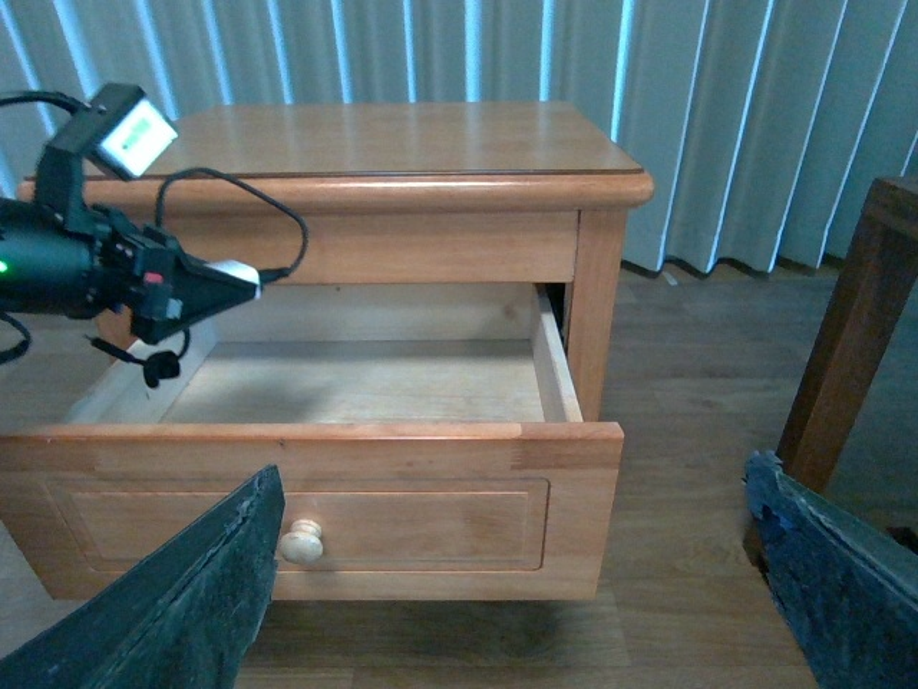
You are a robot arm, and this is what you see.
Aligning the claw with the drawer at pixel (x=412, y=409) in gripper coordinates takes 51mm to the left and 225mm down.
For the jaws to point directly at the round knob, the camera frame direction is down.
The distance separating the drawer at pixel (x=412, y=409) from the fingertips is 405mm.
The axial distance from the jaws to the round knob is 152mm.
